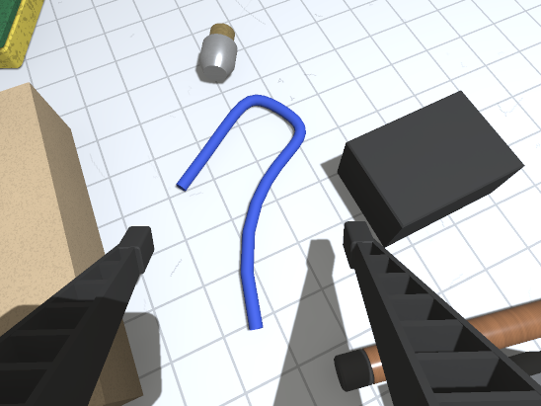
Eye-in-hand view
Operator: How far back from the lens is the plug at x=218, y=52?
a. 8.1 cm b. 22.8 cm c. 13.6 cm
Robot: b.
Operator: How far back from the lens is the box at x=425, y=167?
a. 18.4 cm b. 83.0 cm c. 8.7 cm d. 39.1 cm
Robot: a.
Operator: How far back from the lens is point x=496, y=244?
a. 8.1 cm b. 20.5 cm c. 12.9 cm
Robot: b.
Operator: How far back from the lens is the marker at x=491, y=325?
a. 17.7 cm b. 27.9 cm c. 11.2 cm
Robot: a.
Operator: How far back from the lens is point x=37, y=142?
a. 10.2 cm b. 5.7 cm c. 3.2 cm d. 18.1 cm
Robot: d.
